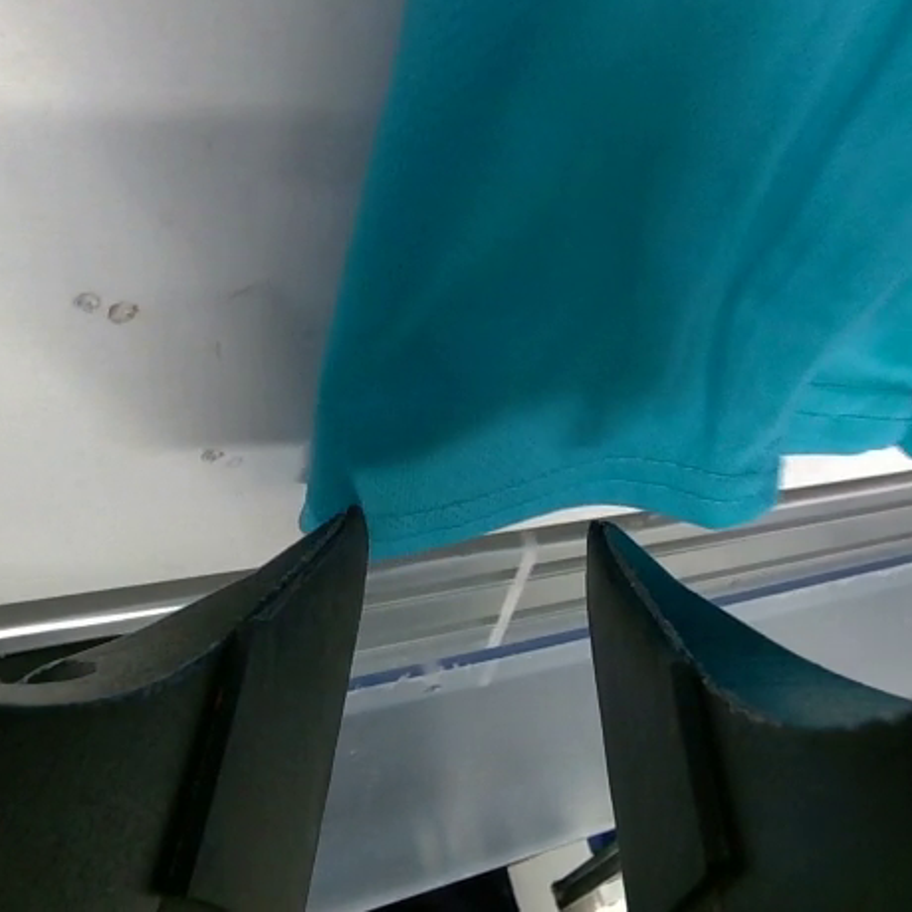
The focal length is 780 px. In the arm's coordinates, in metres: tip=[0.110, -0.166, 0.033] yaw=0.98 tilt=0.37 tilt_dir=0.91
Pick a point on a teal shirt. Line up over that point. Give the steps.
Teal shirt: at (690, 213)
Where the gripper would land: (451, 477)
Error right in the image: about 0.048 m
Error up in the image: about 0.047 m
Image right, in the arm's axes = (cos(yaw), sin(yaw)) = (cos(0.98), sin(0.98)) = (0.557, 0.830)
Image up, in the arm's axes = (-sin(yaw), cos(yaw)) = (-0.830, 0.557)
Move = error right * image right + error up * image up = 0.048 * (0.557, 0.830) + 0.047 * (-0.830, 0.557) = (-0.012, 0.066) m
Goal = tip + move = (0.110, -0.166) + (-0.012, 0.066) = (0.098, -0.100) m
Length of the move = sqrt((-0.012)^2 + 0.066^2) = 0.067 m
Lined up to begin with (within 0.02 m)? 0.067 >= 0.02, so no
